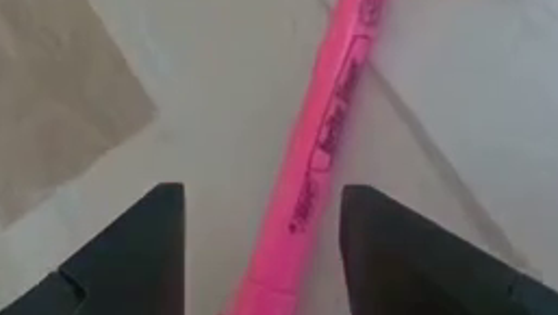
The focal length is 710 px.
the pink marker at x=318, y=164 depth (from camera) - 142 millimeters.
the surface at x=552, y=135 to the surface at x=365, y=1 straight line - 43 millimeters.
which nearer the surface at x=461, y=205 vs the surface at x=90, y=7 - The surface at x=461, y=205.
sensor-to-surface at x=365, y=1 distance - 144 millimeters.
camera depth of the surface at x=372, y=161 - 145 millimeters.
viewer distance to the surface at x=552, y=135 - 138 millimeters.
the surface at x=404, y=107 z-depth - 144 millimeters.
